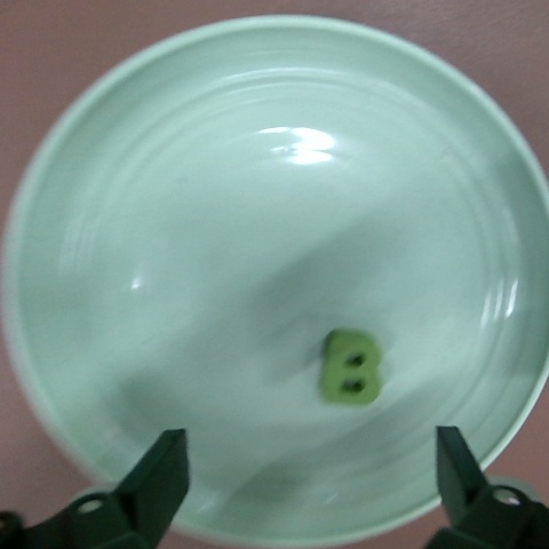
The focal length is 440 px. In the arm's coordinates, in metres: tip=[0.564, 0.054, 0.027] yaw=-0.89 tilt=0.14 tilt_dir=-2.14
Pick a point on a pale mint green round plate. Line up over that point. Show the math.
Pale mint green round plate: at (268, 183)
Going straight down, the gripper lands at: (312, 398)
Offset right in the picture: about -0.014 m
Offset up in the picture: about 0.091 m
Picture right, in the arm's axes = (cos(yaw), sin(yaw)) = (cos(-0.89), sin(-0.89)) = (0.629, -0.777)
Picture up, in the arm's axes = (-sin(yaw), cos(yaw)) = (0.777, 0.629)
Move = offset right * picture right + offset up * picture up = -0.014 * (0.629, -0.777) + 0.091 * (0.777, 0.629) = (0.062, 0.068) m
New position = tip + move = (0.564, 0.054) + (0.062, 0.068) = (0.626, 0.122) m
Length of the move = sqrt(0.062^2 + 0.068^2) = 0.092 m
Lined up already (within 0.02 m)? 0.092 >= 0.02, so no
